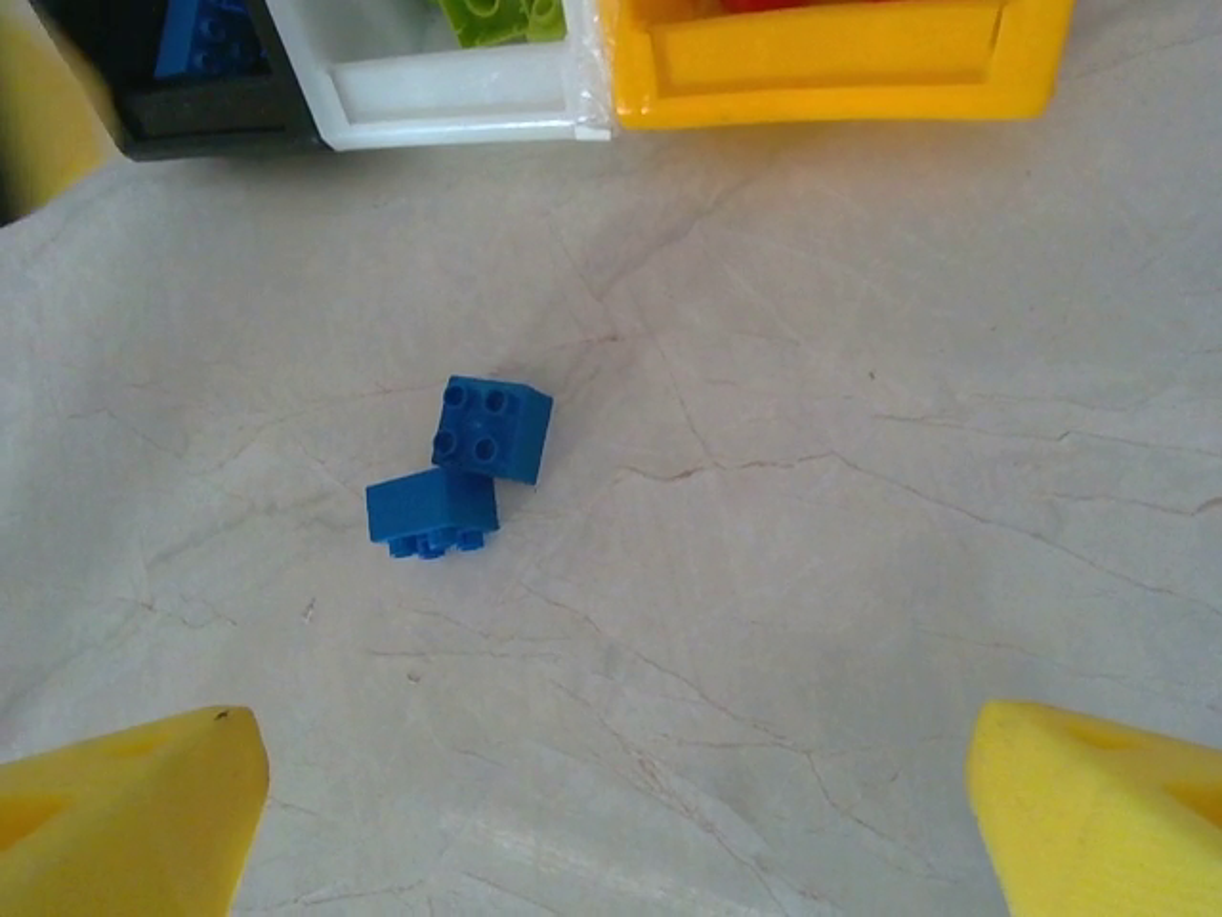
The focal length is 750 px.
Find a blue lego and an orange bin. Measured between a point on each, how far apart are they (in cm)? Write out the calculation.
Blue lego: pixel (434, 511), depth ≈ 23.8 cm
Orange bin: pixel (694, 65), depth ≈ 21.5 cm
Offset in the image plane ≈ 15.2 cm
Depth offset = 23.8 − 21.5 = 2.3 cm
Distance = √(offset in the image plane² + depth offset²) = √(15.2² + 2.3²) = 15.4 cm
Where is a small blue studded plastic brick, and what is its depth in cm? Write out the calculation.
Position in the image: (493, 421)
Opposite edges: (442, 417), (545, 438)
Size in pixels = √((545 − 442)² + (438 − 417)²) = 105 px
True size ≈ 3.5 cm
Depth = focal length × true size ÷ size in pixels = 750 × 3.5 ÷ 105 = 25.0 cm
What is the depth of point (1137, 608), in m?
0.189
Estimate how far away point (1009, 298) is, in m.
0.211
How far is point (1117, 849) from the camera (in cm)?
6.8
